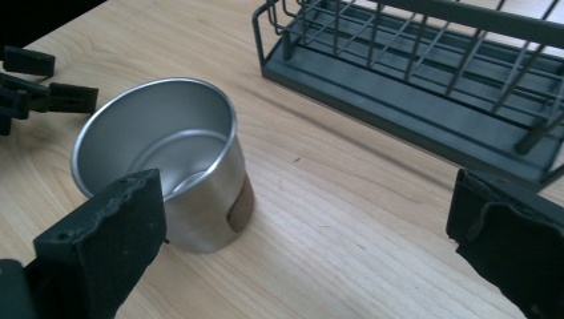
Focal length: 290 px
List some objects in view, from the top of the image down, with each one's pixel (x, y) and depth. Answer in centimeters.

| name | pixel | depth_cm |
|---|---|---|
| dark gray dish rack | [474, 87] | 20.7 |
| stainless steel cup | [185, 129] | 18.6 |

